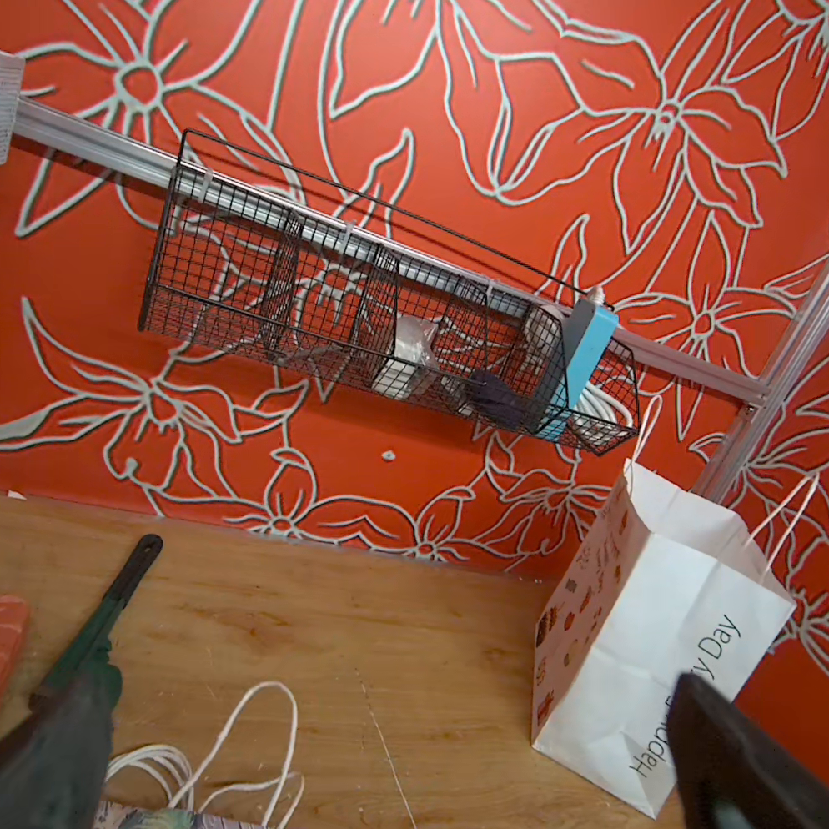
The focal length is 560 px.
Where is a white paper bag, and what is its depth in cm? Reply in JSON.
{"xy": [639, 637], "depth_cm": 55.8}
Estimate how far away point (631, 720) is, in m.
0.576
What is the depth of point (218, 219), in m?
0.581
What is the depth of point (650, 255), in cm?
77.3
